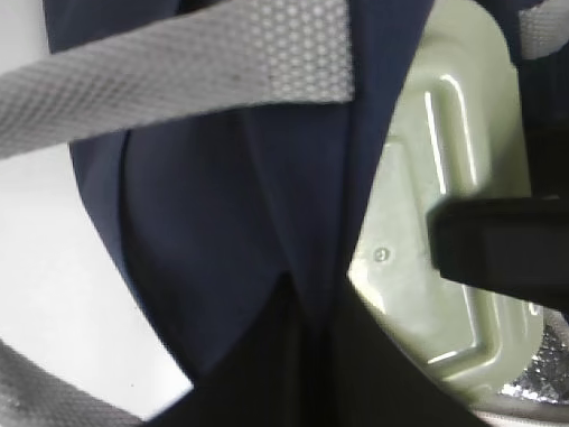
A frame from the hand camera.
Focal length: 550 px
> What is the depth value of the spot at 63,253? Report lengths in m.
0.282 m
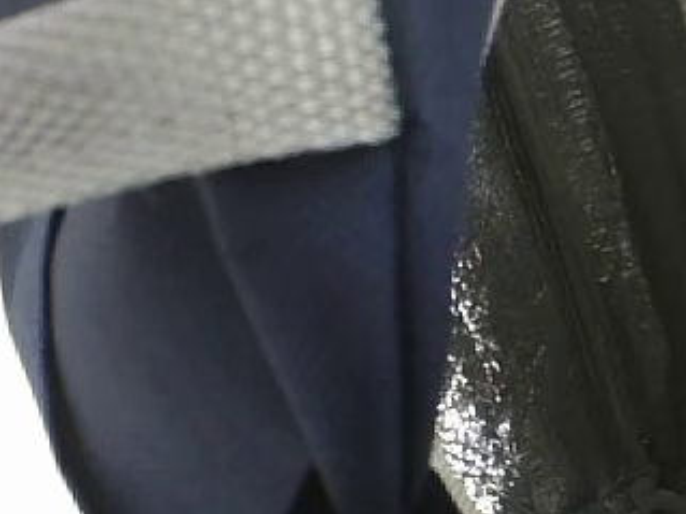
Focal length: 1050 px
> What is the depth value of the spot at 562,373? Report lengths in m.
0.308 m
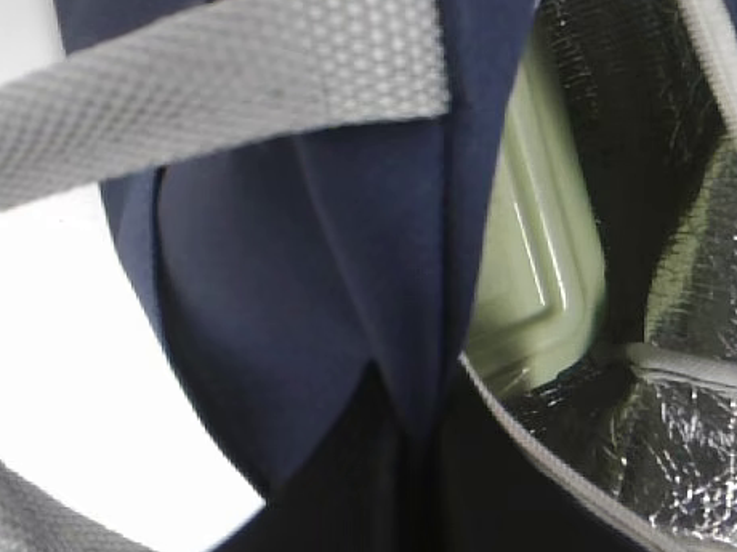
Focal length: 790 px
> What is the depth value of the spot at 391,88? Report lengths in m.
0.082 m
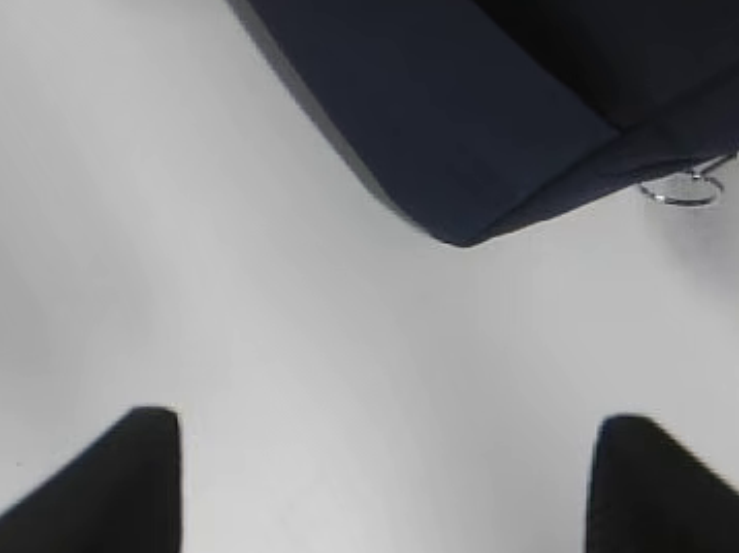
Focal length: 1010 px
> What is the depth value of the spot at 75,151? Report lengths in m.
0.343 m
